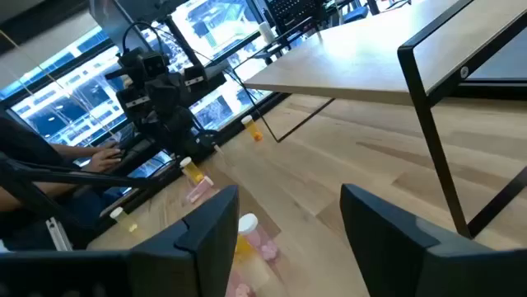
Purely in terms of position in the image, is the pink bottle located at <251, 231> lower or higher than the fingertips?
Lower
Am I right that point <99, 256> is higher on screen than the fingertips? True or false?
False
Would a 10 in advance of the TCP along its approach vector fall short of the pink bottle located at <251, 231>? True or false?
False
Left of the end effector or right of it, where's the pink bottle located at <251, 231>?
Left
